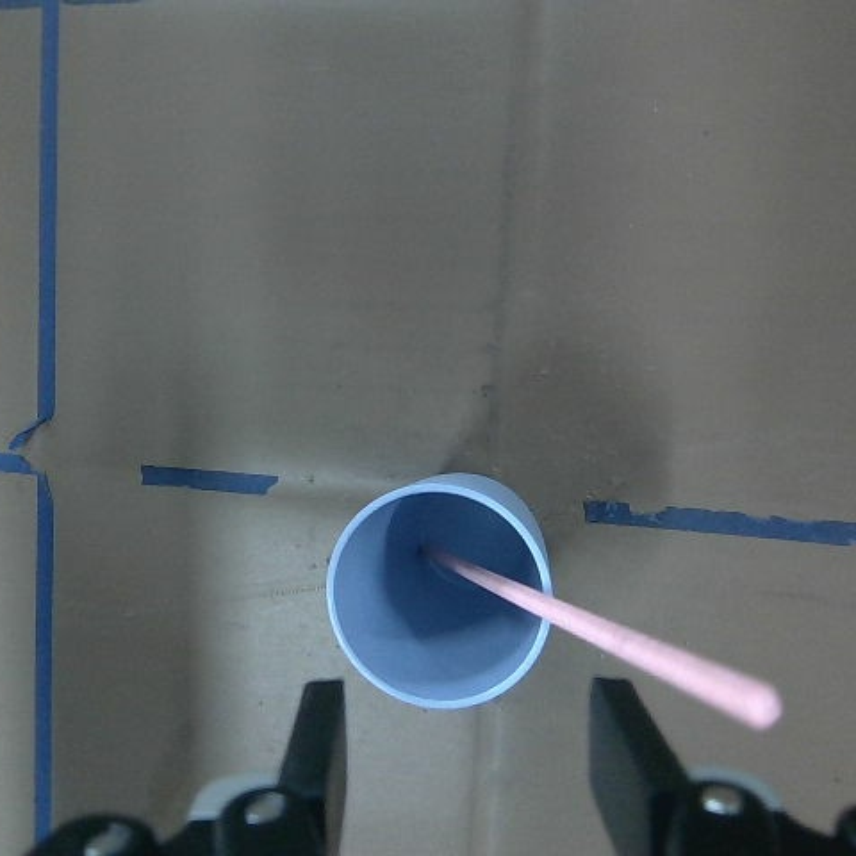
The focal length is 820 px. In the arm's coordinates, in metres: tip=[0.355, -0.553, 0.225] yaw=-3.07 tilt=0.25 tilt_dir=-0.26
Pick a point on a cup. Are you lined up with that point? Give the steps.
Cup: pixel (434, 641)
Going straight down, the gripper lands at: (525, 597)
Gap right in the picture ≈ -0.042 m
Gap up in the picture ≈ -0.030 m
Picture right, in the arm's axes = (cos(yaw), sin(yaw)) = (cos(-3.07), sin(-3.07)) = (-0.997, -0.072)
Picture up, in the arm's axes = (-sin(yaw), cos(yaw)) = (0.072, -0.997)
Move = gap right × picture right + gap up × picture up = -0.042 × (-0.997, -0.072) + (-0.030) × (0.072, -0.997) = (0.040, 0.033) m
New position = tip + move = (0.355, -0.553) + (0.040, 0.033) = (0.395, -0.520) m
Length of the move = √(0.040² + 0.033²) = 0.052 m
Lined up (within 0.02 m)? 0.052 ≥ 0.02, so no
